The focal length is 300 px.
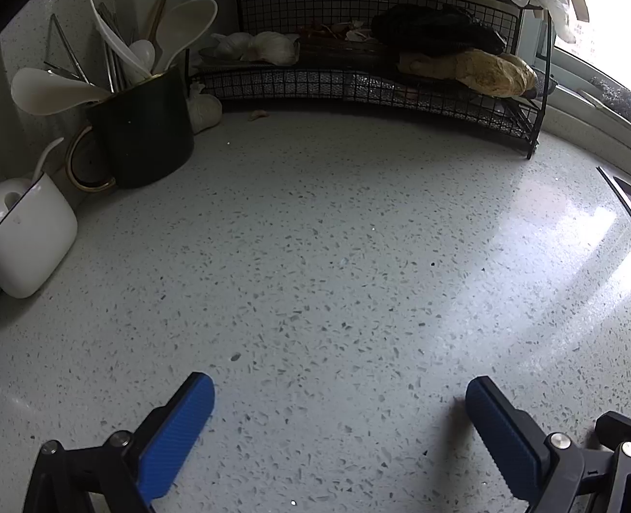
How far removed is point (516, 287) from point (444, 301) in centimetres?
4.7

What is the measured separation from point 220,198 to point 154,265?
6.4cm

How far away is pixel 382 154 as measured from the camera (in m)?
0.223

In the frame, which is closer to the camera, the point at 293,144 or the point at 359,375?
the point at 359,375

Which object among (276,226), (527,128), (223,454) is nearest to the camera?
(223,454)

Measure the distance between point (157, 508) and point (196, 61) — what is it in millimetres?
386

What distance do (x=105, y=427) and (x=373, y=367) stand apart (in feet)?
0.407

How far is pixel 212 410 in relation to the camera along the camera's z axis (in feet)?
0.326

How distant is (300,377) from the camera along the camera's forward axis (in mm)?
108

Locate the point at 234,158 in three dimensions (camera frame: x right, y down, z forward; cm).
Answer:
(-6.7, -8.2, 23.0)

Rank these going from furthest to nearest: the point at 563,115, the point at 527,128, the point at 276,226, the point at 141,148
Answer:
the point at 563,115 > the point at 527,128 > the point at 141,148 > the point at 276,226

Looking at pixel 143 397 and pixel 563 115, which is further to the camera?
pixel 563 115

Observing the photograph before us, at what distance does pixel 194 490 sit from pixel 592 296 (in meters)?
0.231

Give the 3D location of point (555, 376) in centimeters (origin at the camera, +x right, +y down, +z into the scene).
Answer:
(11.1, 5.2, 9.5)

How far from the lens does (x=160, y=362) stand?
114 mm

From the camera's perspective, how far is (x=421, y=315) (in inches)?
4.88

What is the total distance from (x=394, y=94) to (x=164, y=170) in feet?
0.714

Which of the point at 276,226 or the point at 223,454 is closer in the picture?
the point at 223,454

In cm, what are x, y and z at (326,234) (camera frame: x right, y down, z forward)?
(0.6, -1.2, 16.1)

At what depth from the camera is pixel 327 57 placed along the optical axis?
0.254 m

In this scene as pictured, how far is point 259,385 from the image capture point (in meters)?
0.107

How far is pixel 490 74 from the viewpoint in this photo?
6.84 inches

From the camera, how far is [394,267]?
5.66 inches
